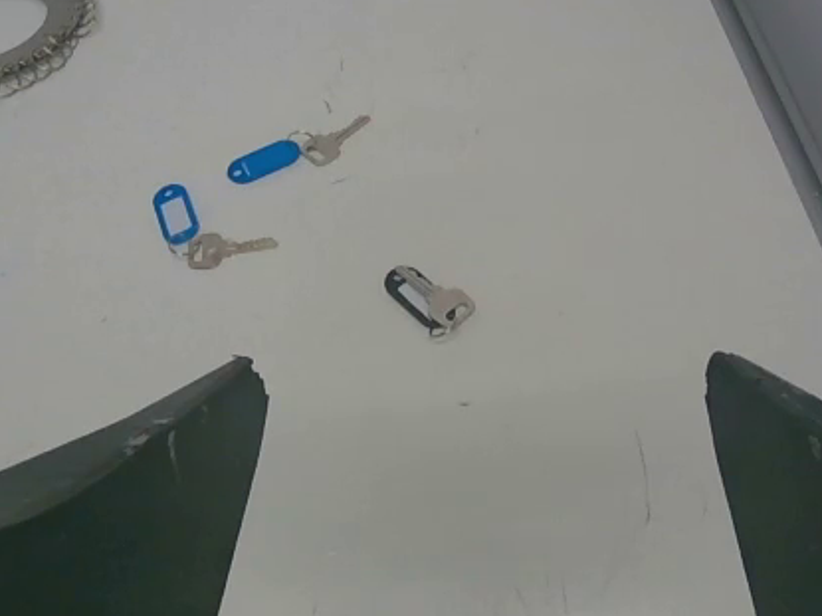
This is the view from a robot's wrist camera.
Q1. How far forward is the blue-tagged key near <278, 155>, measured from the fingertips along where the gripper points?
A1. 0.299 metres

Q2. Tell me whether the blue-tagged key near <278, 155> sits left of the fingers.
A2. yes

